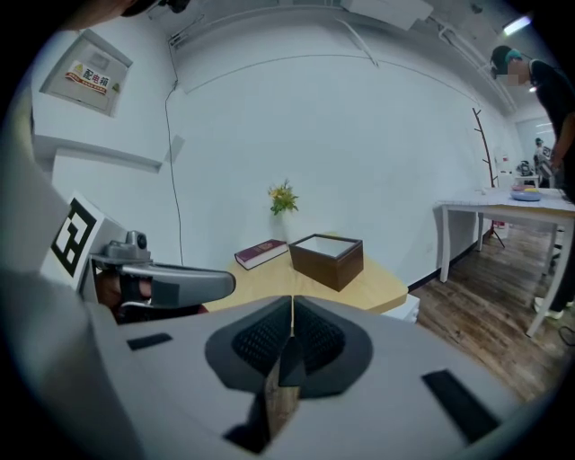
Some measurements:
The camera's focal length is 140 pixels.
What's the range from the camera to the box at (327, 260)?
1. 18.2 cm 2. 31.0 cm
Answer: 2.
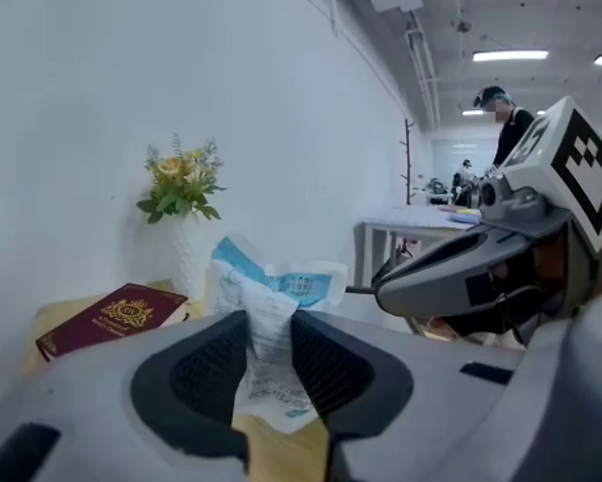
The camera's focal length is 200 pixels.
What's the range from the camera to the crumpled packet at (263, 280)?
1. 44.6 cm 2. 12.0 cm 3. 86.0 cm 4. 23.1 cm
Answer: 2.
